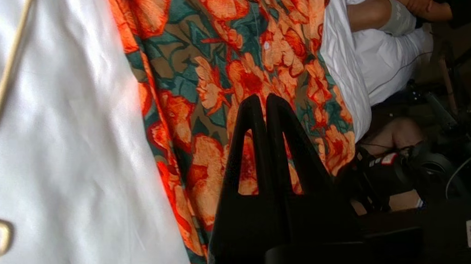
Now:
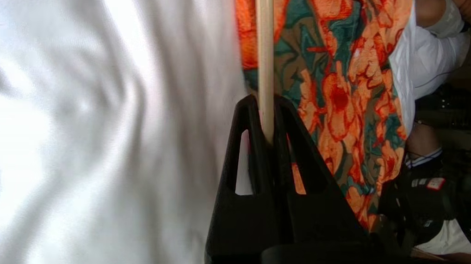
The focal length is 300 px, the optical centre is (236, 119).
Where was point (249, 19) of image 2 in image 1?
[122, 15]
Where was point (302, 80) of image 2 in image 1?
[197, 64]
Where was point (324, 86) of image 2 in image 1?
[229, 72]
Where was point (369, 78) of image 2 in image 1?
[289, 67]
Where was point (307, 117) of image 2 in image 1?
[209, 95]
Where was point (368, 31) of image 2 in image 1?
[274, 26]
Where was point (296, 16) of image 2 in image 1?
[181, 15]
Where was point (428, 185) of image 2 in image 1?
[382, 161]
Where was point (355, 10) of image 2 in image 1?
[253, 10]
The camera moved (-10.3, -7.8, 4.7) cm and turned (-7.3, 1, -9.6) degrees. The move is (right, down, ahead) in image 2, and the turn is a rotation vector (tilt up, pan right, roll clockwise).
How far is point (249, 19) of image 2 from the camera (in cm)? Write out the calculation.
In image 1: (122, 15)
Lens distortion: small
Without the rotation = (122, 15) rotated by (7.3, -1, 9.6) degrees = (133, -50)
Shift in x = 133 - 249 = -116 px
Pixels from centre = 133 - 236 = -103 px
Depth = (focal length * move right - pixels from centre * move ahead) / shift = (300 * (-10.3) - (-103) * 4.7) / (-116) = (-3090 - (-484.1)) / (-116) = -2605.9 / (-116) = 22.5 cm
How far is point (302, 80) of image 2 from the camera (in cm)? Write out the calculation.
In image 1: (197, 64)
Lens distortion: small
Without the rotation = (197, 64) rotated by (7.3, -1, 9.6) degrees = (204, 17)
Shift in x = 204 - 302 = -98 px
Pixels from centre = 204 - 236 = -32 px
Depth = (focal length * move right - pixels from centre * move ahead) / shift = (300 * (-10.3) - (-32) * 4.7) / (-98) = (-3090 - (-150.4)) / (-98) = -2939.6 / (-98) = 30.0 cm
